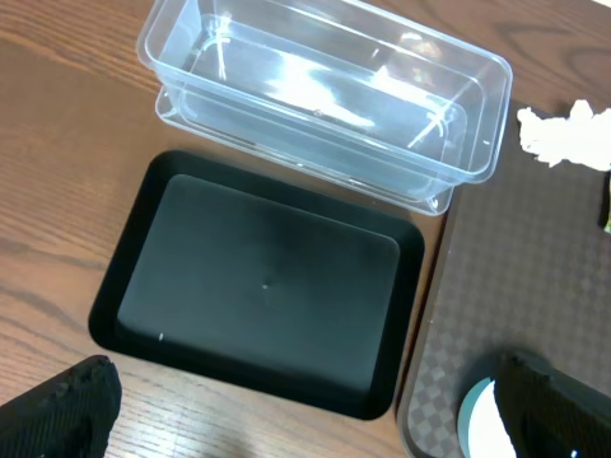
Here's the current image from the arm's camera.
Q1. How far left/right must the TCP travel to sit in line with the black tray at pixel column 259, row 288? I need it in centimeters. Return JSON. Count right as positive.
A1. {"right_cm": -4.3}

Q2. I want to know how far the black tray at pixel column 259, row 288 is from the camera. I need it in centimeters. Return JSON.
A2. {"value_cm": 39.9}

